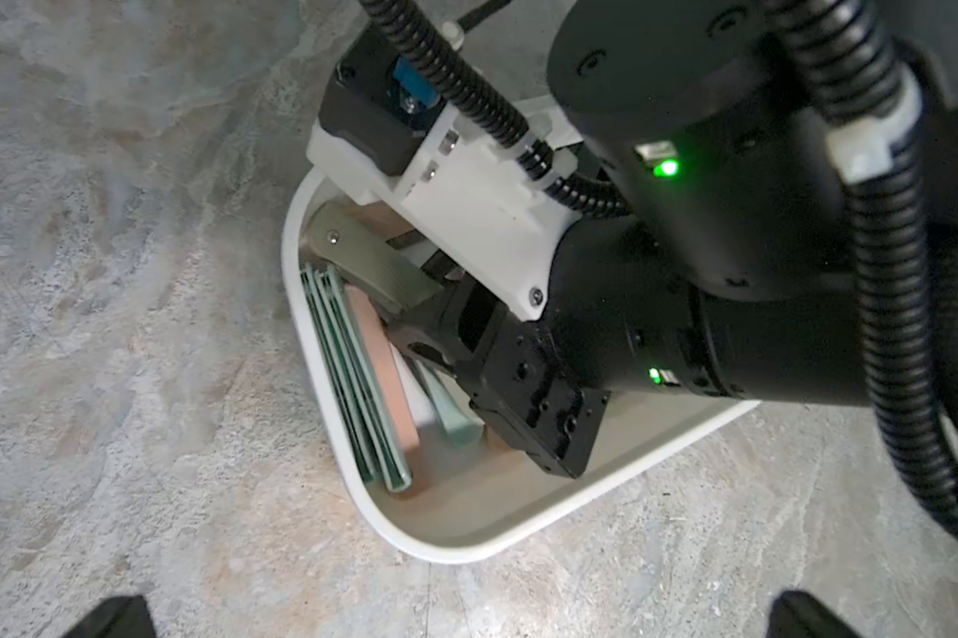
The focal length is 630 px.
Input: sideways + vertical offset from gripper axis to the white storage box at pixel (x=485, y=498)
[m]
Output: The gripper should go 0.015 m to the right and 0.124 m down.
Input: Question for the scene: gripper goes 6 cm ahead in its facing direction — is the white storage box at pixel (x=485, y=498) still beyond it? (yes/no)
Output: Yes
